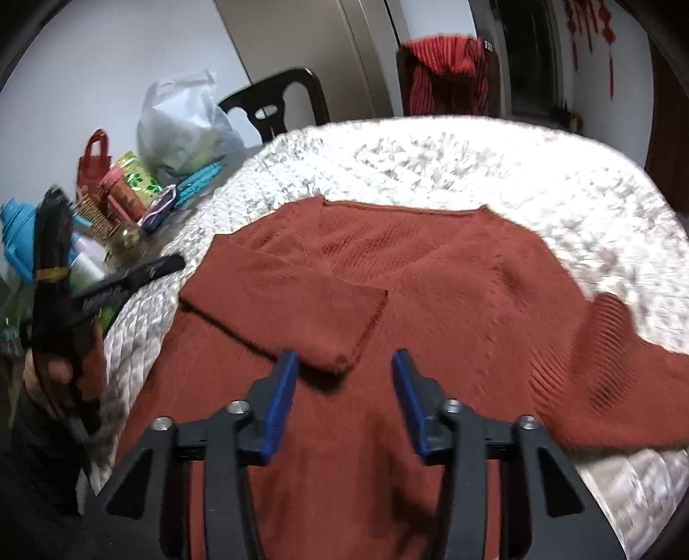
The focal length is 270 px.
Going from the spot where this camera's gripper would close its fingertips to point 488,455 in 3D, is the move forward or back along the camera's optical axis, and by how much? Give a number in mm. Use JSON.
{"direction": "back", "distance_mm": 67}

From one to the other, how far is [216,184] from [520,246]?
589 mm

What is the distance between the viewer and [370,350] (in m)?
0.168

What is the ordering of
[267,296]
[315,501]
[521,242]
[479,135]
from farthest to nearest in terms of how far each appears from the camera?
[479,135], [267,296], [521,242], [315,501]

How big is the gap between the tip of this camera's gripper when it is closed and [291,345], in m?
0.069

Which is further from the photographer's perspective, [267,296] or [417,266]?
[267,296]

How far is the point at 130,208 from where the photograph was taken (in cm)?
54.9

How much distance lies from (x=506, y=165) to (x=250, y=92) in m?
0.770

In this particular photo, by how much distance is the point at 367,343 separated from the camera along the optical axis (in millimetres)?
172

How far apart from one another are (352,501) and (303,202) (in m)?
0.296

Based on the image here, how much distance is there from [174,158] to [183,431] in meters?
0.845

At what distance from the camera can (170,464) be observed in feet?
0.156

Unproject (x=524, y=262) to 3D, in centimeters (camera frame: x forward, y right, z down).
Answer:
(16.5, 13.7, -2.1)

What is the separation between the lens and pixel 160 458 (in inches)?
1.87

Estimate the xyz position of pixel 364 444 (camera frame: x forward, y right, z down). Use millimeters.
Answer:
(131, 13, 87)

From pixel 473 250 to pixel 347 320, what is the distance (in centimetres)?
11.3

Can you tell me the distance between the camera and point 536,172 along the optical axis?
0.807ft

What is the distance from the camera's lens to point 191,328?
230 mm

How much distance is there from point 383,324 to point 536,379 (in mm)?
107

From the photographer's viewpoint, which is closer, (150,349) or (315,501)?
(315,501)

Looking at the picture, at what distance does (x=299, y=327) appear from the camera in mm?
196

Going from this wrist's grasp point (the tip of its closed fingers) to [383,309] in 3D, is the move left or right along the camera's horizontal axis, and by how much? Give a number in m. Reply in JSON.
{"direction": "right", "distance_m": 0.028}

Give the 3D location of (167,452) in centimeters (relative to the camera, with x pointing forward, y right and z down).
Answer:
(5.0, -4.7, 4.4)

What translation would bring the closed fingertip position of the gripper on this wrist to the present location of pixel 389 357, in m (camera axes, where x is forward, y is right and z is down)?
(0.032, 0.029, 0.006)

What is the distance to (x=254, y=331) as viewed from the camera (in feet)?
0.670

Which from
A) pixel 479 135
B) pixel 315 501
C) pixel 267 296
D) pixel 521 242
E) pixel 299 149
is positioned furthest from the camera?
pixel 299 149
